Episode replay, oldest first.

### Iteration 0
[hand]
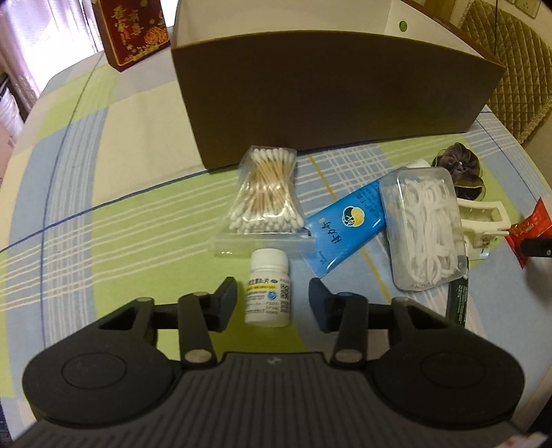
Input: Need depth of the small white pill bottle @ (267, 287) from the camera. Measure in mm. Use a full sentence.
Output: From the lens, the small white pill bottle @ (267, 287) is about 148 millimeters away.
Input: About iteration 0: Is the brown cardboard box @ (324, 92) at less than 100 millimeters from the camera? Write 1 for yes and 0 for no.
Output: 0

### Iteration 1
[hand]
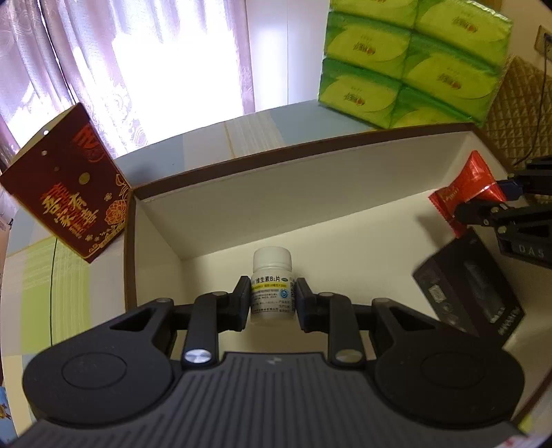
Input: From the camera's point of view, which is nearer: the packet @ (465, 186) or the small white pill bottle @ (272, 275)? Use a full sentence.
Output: When the packet @ (465, 186) and the small white pill bottle @ (272, 275) are compared by distance to the camera, the closer is the small white pill bottle.
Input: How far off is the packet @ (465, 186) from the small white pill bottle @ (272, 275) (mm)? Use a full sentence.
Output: In the real scene, the small white pill bottle @ (272, 275) and the packet @ (465, 186) are separated by 180 millimeters, point to point.
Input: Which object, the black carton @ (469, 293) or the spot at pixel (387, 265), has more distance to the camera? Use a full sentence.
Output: For the black carton @ (469, 293) versus the spot at pixel (387, 265), the deeper object is the spot at pixel (387, 265).

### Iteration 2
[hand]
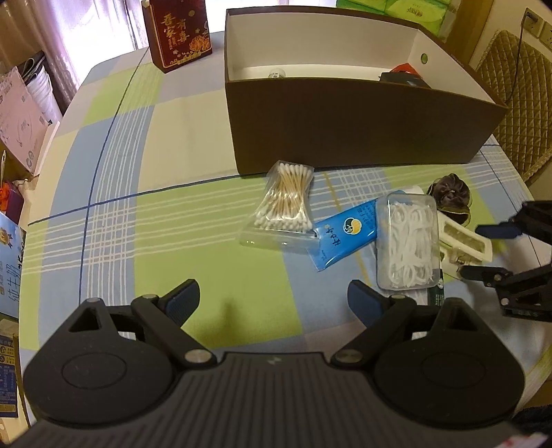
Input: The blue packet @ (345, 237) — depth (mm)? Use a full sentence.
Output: The camera sees the blue packet @ (345, 237) at a depth of 237 millimeters.
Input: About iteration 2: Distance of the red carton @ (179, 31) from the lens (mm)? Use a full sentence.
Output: As far as I can tell, the red carton @ (179, 31) is 328 millimeters from the camera.
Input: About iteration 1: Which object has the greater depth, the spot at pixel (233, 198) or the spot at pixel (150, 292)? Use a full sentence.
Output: Out of the spot at pixel (233, 198) and the spot at pixel (150, 292), the one further from the camera is the spot at pixel (233, 198).
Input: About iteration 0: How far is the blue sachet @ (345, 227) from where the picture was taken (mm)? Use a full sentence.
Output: The blue sachet @ (345, 227) sits 189 millimeters from the camera.
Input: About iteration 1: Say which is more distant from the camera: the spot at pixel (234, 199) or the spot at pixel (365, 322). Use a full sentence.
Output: Ranking the spot at pixel (234, 199) and the spot at pixel (365, 322) by depth, the farther comes out as the spot at pixel (234, 199).
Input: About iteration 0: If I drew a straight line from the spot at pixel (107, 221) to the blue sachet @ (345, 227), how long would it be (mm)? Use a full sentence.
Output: The distance separating the spot at pixel (107, 221) and the blue sachet @ (345, 227) is roughly 204 millimeters.
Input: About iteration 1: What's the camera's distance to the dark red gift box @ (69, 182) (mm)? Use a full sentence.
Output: The dark red gift box @ (69, 182) is at a depth of 177 millimeters.
